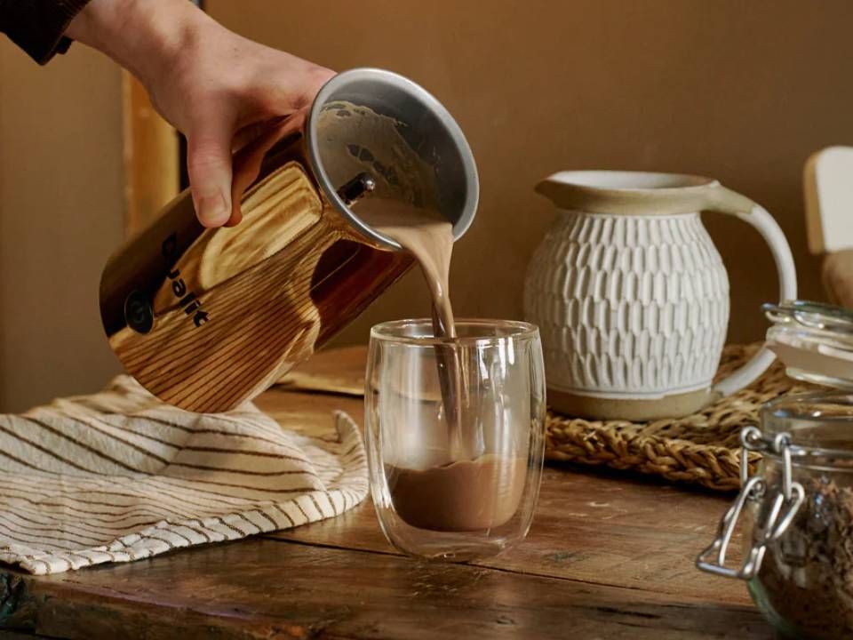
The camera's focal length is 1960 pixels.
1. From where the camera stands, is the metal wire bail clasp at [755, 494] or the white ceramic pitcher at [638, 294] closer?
the metal wire bail clasp
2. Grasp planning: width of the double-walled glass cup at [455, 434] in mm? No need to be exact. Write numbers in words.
seventy-nine millimetres
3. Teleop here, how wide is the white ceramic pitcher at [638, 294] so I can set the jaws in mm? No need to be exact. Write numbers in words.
one hundred fifty-six millimetres
